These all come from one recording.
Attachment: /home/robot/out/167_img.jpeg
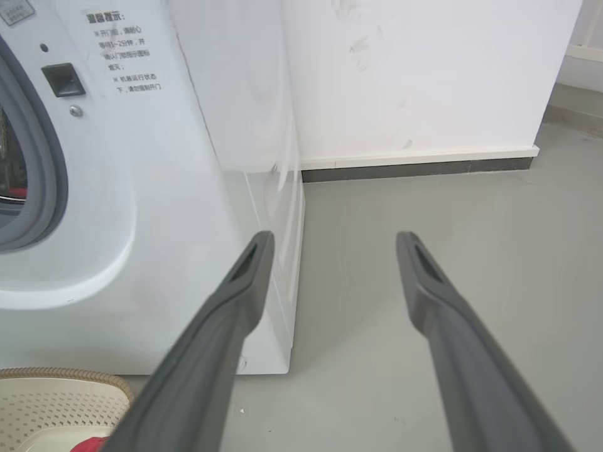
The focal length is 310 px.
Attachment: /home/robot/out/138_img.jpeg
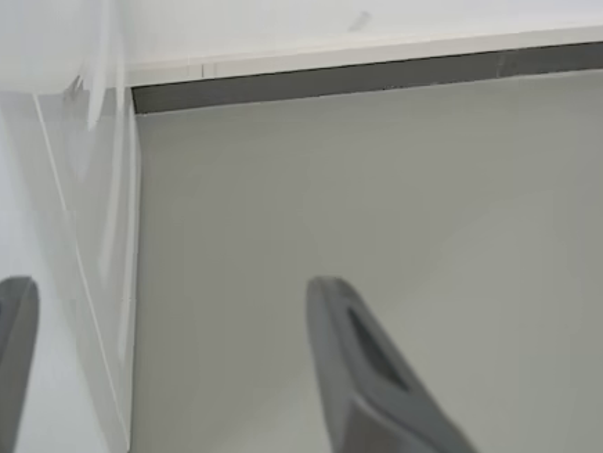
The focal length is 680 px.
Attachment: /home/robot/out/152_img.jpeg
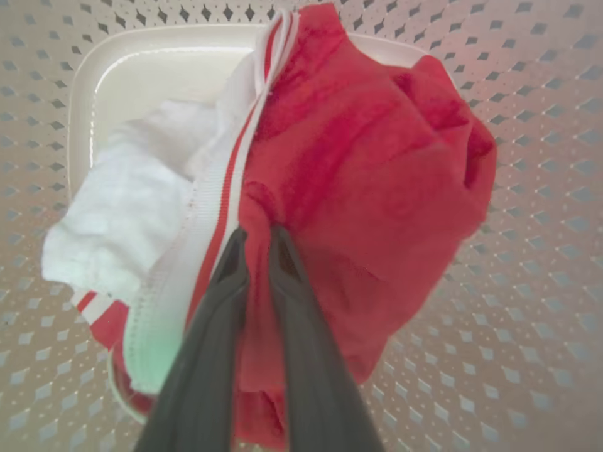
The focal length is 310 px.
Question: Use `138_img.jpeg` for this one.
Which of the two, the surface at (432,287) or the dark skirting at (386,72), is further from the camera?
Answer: the dark skirting at (386,72)

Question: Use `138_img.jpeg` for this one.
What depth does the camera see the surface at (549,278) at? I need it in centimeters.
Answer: 74.9 cm

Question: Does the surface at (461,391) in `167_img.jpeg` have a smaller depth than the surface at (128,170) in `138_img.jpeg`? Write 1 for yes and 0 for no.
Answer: 1

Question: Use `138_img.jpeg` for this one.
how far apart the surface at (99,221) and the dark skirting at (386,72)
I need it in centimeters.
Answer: 58.8 cm

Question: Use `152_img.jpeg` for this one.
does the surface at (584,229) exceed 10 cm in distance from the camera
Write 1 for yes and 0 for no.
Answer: 1

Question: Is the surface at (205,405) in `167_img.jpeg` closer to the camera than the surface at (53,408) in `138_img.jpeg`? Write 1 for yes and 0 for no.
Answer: 1

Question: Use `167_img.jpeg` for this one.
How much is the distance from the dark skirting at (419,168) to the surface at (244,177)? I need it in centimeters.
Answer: 72.6 cm

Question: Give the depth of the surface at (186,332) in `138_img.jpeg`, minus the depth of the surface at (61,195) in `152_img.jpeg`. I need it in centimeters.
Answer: 51.3 cm

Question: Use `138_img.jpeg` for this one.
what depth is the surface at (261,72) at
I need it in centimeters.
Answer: 95.6 cm

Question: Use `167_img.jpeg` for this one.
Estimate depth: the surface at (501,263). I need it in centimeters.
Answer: 63.8 cm

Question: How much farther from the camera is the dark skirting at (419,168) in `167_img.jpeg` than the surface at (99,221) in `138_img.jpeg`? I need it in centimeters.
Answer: 39.9 cm

